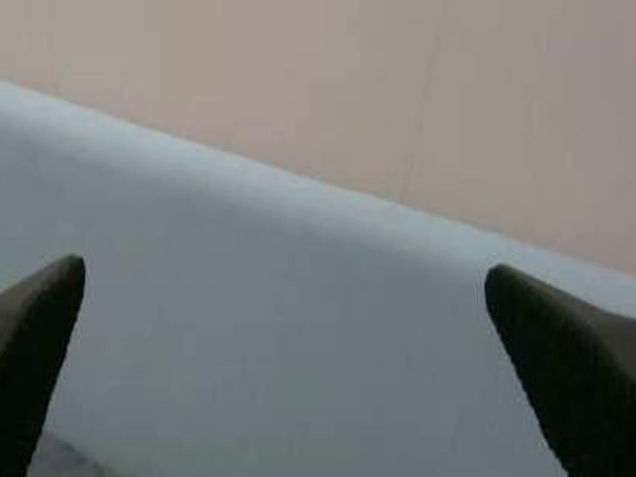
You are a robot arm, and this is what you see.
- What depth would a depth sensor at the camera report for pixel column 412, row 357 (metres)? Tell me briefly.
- It's 0.684 m away.
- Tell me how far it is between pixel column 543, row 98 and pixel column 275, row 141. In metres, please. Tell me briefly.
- They're about 0.366 m apart.
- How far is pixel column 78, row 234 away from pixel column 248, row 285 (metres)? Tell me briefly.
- 0.249 m
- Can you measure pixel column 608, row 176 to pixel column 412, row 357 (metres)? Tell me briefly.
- I'd say 0.330 m.
